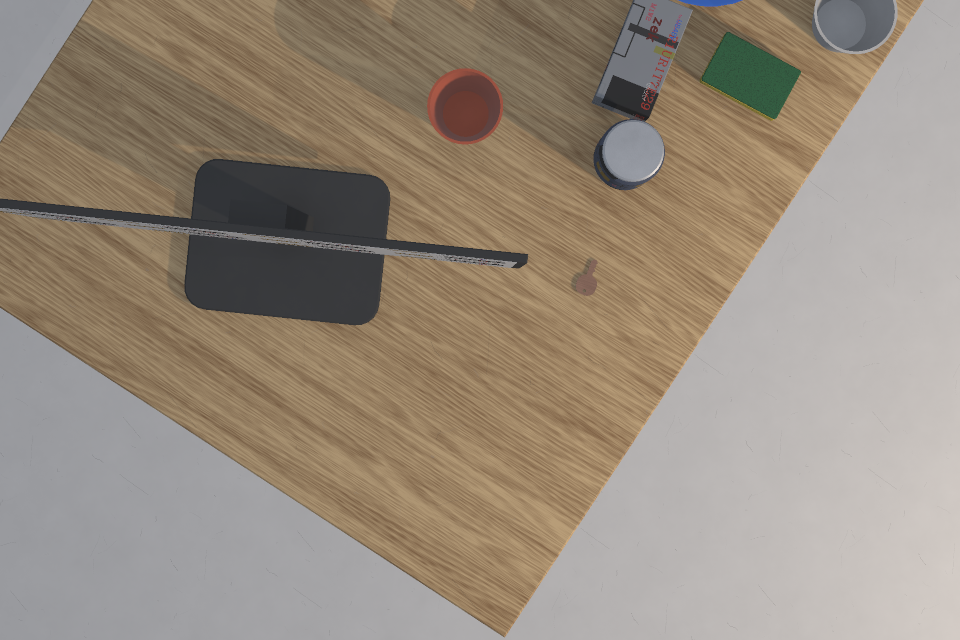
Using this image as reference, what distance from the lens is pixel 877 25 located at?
1.901 metres

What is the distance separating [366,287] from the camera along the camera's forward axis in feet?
6.344

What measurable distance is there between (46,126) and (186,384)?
0.330 metres

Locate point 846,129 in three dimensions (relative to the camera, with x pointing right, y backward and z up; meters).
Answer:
(0.576, -2.710, 0.299)

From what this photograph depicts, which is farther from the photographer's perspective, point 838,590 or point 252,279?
point 838,590

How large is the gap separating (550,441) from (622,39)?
45.4cm

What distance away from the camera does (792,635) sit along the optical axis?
2721 mm

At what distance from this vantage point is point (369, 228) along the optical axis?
1.933 meters

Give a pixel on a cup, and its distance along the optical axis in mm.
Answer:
[465, 106], 1936 mm

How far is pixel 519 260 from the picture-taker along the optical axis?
1.513 metres

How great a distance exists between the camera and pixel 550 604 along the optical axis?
2721mm

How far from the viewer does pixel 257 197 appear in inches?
76.06

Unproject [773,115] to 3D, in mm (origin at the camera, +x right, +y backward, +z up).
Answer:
(326, -1916, 227)

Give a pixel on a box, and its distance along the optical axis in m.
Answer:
[642,57], 1.866 m

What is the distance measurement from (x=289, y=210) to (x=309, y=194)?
248 millimetres

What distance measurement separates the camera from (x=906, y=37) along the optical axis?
270.8cm

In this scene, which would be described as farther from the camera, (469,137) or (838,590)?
(838,590)

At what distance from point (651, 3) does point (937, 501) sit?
1.187 meters
